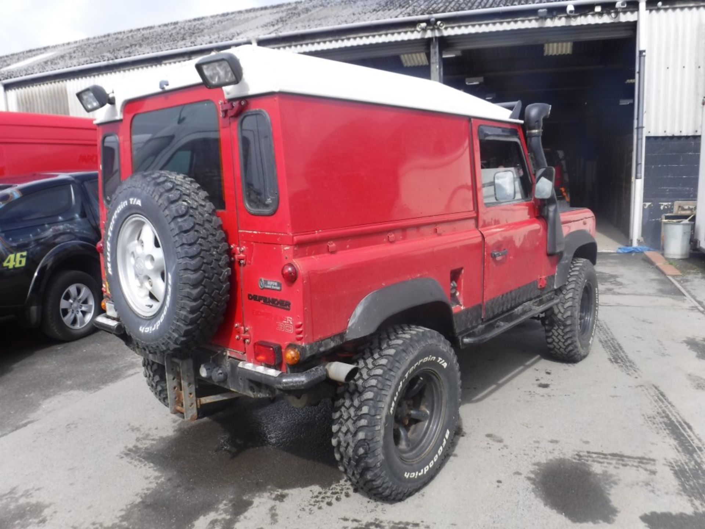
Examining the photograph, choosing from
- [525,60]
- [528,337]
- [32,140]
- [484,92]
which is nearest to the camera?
[528,337]

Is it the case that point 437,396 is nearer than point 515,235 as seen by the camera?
Yes

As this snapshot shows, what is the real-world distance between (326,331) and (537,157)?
2.65m

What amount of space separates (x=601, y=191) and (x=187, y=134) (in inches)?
657

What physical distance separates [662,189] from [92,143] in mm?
10464

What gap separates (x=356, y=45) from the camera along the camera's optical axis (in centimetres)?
1177

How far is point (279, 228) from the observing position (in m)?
2.57

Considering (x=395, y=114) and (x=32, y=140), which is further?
(x=32, y=140)

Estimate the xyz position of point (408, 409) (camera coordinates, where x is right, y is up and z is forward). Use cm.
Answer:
(32, -82, 320)

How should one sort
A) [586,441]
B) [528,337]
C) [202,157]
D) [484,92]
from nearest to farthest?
[202,157]
[586,441]
[528,337]
[484,92]

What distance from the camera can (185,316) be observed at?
8.48 feet

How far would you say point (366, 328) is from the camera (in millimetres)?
2781

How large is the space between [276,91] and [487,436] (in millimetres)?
2599

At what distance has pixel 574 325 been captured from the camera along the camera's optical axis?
4.81 meters

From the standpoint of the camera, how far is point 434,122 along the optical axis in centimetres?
342

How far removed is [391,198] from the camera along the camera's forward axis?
3102 millimetres

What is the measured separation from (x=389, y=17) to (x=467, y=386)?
924cm

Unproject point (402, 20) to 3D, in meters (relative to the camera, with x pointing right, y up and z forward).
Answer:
(1.02, 4.91, 11.37)

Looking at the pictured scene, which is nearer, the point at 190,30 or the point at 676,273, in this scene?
the point at 676,273

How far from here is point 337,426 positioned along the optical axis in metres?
2.85

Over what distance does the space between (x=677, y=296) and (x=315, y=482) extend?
6.36m

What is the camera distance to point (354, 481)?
2887mm

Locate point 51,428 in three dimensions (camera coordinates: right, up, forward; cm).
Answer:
(-221, -120, 413)
